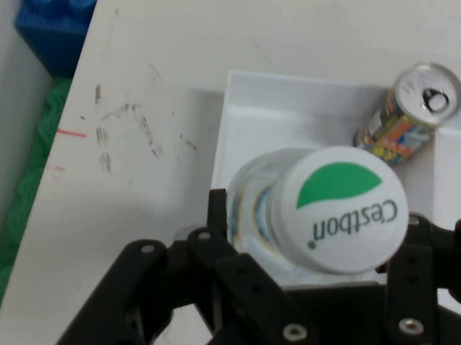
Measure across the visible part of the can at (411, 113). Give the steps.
True size ≈ 4.8 cm
Edges: (387, 95), (433, 131)
Apparent size = √((433 - 387)² + (131 - 95)²) = 58 px
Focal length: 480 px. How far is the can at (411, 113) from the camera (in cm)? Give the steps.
Distance = focal length · true size / apparent size = 480 · 4.8 / 58 = 39.7 cm
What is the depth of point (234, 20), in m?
0.578
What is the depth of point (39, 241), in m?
0.501
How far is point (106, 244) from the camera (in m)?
0.498
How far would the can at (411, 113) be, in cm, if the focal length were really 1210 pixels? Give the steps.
Distance = focal length · true size / apparent size = 1210 · 4.8 / 58 = 100.1 cm
